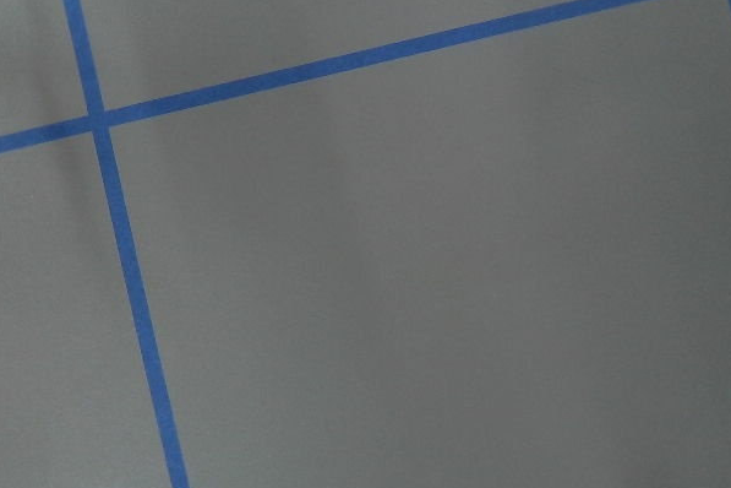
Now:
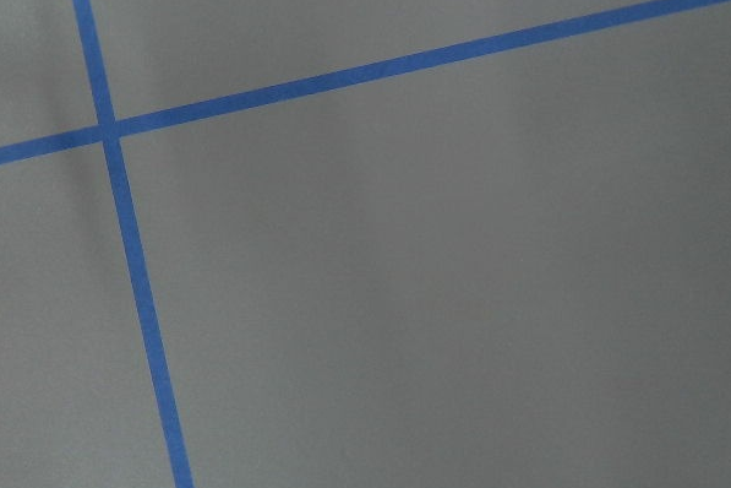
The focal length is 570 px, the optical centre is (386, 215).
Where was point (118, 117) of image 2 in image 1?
[107, 107]
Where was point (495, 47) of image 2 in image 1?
[469, 36]
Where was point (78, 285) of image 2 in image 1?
[71, 269]
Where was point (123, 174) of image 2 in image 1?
[112, 162]
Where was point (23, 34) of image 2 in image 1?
[15, 29]
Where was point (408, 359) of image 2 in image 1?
[389, 337]
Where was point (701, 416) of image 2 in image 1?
[671, 389]
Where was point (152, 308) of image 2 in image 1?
[142, 291]
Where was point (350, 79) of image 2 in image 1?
[330, 68]
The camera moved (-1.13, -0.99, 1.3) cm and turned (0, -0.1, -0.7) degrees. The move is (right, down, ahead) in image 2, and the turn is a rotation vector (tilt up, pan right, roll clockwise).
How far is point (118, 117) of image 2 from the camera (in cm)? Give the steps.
In image 1: (107, 107)
Lens distortion: small
Corrected for the turn = (107, 107) rotated by (0, 0.1, 0.7) degrees = (110, 104)
Disparity in y = 104 - 117 = -13 px
Pixels from centre = 104 - 215 = -111 px
Depth = (focal length · move down - pixels from centre · move ahead) / disparity = (570 · (-0.99) - (-111) · 1.3) / (-13) = (-564.3 - (-144.3)) / (-13) = -420 / (-13) = 32.3 cm
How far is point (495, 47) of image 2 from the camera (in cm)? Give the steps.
In image 1: (469, 36)
Lens distortion: small
Corrected for the turn = (469, 36) rotated by (0, 0.1, 0.7) degrees = (472, 37)
Disparity in x = 472 - 495 = -23 px
Pixels from centre = 472 - 386 = 86 px
Depth = (focal length · move right - pixels from centre · move ahead) / disparity = (570 · (-1.13) - 86 · 1.3) / (-23) = (-644.1 - 111.8) / (-23) = -755.9 / (-23) = 32.9 cm
